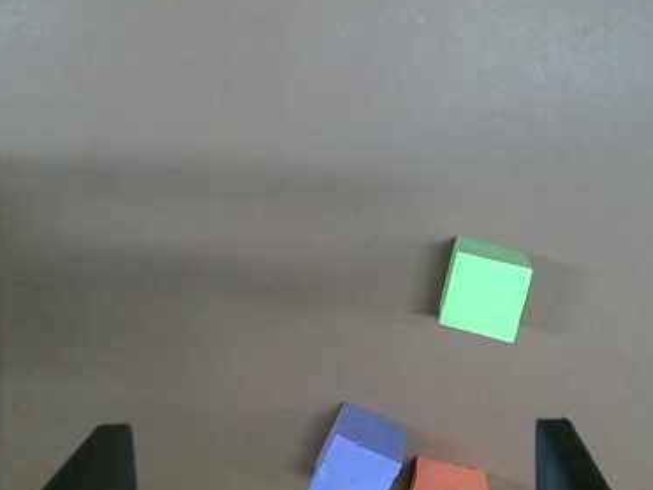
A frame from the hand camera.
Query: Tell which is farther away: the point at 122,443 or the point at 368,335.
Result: The point at 368,335
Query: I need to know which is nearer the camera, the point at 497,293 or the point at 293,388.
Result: The point at 497,293
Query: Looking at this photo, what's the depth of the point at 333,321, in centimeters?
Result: About 59.8 cm
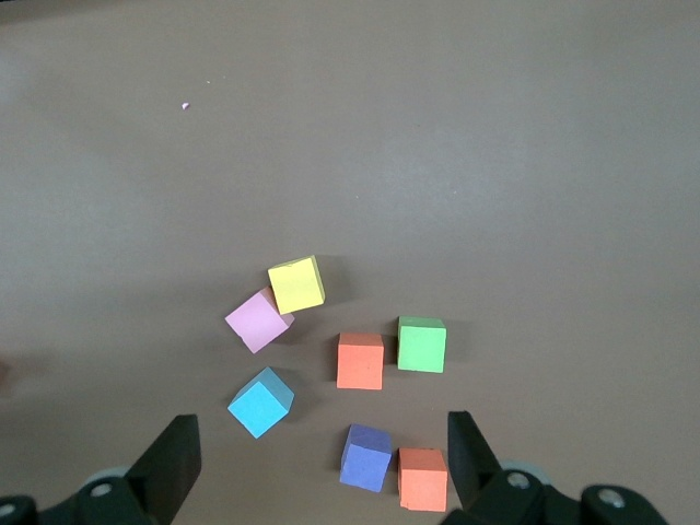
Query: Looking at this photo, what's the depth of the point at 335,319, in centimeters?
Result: About 61.4 cm
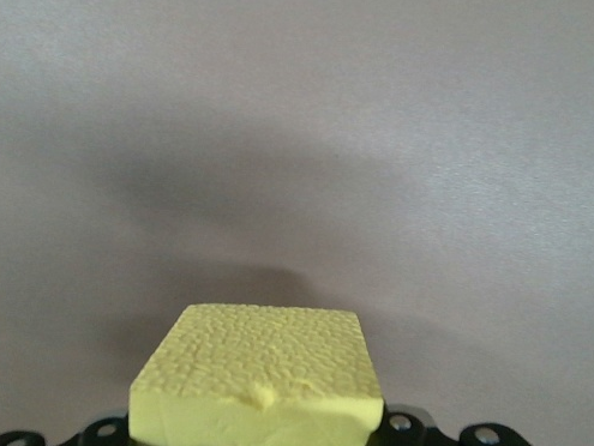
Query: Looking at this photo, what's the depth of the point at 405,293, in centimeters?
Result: About 21.0 cm
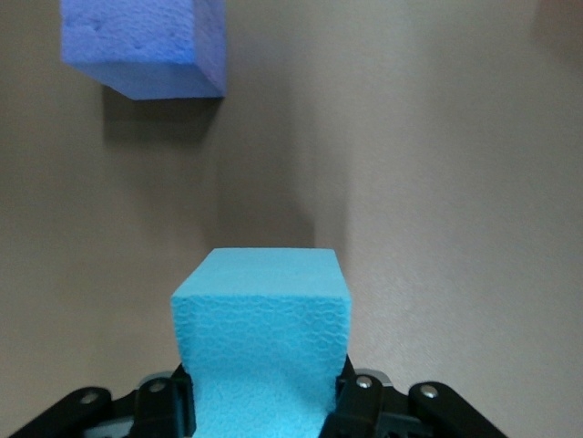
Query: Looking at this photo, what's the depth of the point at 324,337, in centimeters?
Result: About 11.3 cm
